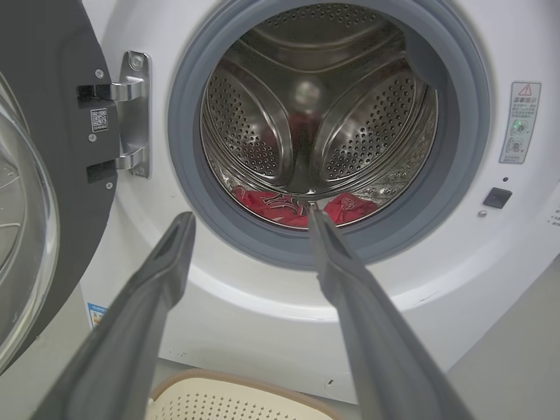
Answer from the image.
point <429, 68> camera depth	12.6 in
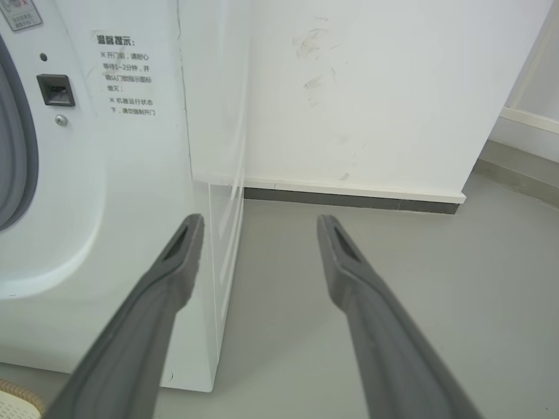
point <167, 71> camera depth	6.7 in
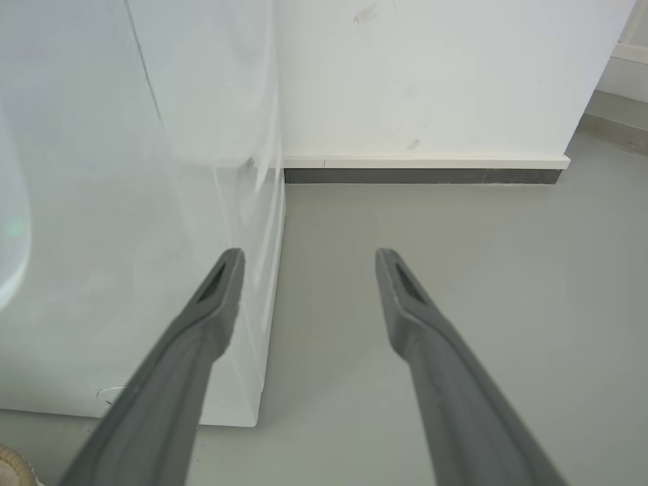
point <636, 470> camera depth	15.8 in
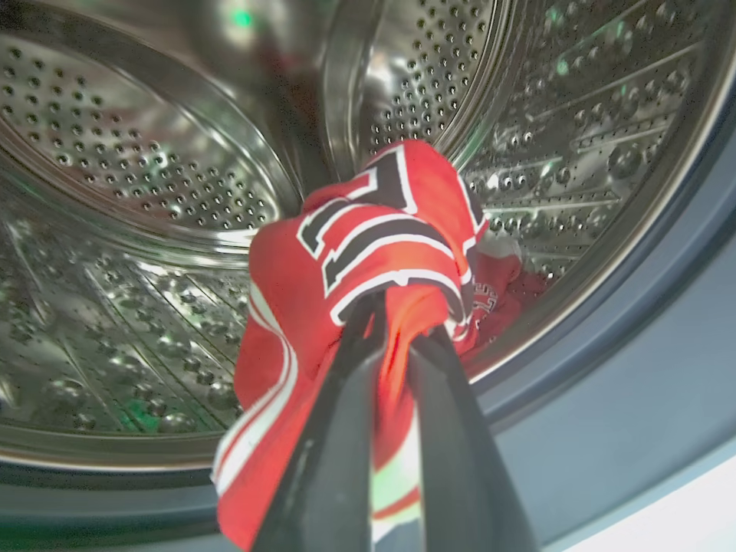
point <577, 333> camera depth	8.2 in
